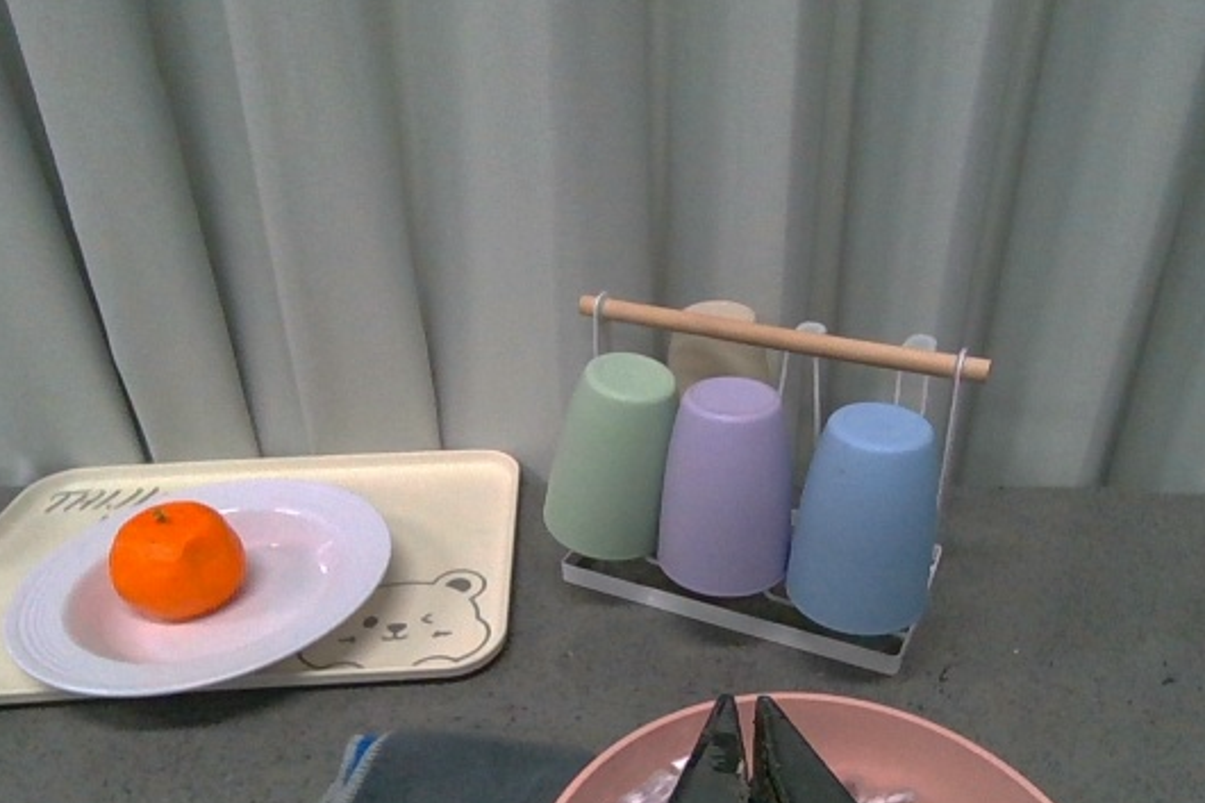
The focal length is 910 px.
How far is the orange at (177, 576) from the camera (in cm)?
57.8
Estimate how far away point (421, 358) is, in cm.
70.3
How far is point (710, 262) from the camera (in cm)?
65.8
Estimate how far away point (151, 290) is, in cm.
63.3
